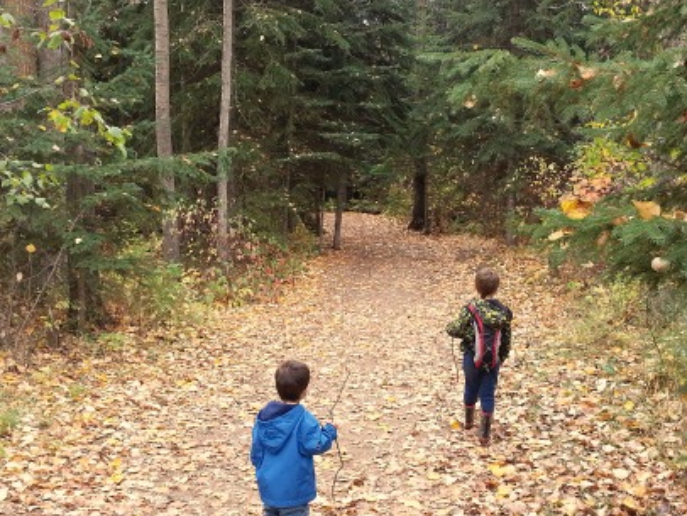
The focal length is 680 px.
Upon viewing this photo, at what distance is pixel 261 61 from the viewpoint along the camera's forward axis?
17.1 m

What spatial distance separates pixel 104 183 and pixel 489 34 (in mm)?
13584

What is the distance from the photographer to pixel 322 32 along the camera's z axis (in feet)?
56.6

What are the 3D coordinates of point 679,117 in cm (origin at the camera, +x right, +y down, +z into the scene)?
(168, -70, 337)

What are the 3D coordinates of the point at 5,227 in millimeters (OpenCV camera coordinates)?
(-4622, -420, 9275)

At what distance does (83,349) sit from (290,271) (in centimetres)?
773

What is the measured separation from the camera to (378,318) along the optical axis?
43.7 feet

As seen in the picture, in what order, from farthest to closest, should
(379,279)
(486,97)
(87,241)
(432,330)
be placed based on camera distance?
(379,279) > (432,330) > (87,241) > (486,97)

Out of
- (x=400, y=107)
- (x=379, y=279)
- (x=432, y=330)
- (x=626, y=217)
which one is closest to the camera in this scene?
(x=626, y=217)

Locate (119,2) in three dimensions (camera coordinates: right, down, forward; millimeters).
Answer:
(-5426, -6188, 16277)

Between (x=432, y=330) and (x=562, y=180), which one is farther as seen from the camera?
(x=562, y=180)

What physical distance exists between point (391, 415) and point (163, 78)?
782 centimetres

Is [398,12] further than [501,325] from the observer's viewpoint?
Yes

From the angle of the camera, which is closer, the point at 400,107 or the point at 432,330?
the point at 432,330

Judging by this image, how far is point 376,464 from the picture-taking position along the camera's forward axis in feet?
22.4

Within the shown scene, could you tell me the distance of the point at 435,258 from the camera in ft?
68.8

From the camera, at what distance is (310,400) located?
866 centimetres

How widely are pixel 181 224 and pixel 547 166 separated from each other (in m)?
9.71

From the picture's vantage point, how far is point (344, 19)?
19.3 meters

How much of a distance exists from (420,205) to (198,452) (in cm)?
2064

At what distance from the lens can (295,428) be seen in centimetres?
476

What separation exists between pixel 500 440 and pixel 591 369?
2.23 metres

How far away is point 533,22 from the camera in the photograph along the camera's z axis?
18.1 m
